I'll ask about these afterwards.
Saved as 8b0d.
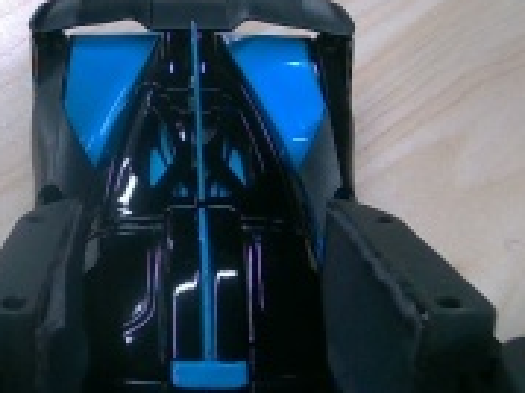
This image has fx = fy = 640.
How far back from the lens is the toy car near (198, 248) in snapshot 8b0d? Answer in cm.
9.7 cm.

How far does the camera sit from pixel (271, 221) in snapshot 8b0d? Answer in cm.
10.3 cm.

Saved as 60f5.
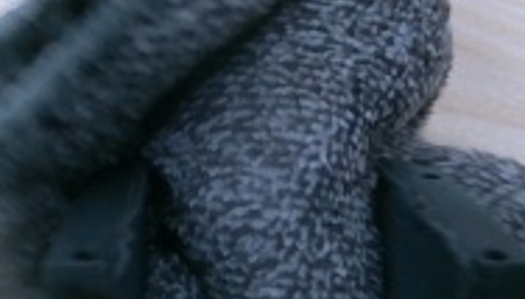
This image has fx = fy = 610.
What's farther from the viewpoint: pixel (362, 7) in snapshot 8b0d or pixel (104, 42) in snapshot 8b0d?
Pixel (362, 7) in snapshot 8b0d.

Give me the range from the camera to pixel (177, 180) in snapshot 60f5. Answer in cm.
9.2 cm.

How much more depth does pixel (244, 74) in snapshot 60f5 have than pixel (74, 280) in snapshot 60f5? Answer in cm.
2.6 cm.

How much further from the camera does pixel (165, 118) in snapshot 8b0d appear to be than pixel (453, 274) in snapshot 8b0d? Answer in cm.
3.2 cm.

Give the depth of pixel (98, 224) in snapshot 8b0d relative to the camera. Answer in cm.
9.9 cm.

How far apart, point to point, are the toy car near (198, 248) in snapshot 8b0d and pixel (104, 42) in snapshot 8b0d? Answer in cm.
5.0 cm.

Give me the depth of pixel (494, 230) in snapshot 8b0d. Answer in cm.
16.2 cm.

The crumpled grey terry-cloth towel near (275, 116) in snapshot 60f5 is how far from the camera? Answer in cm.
9.2 cm.

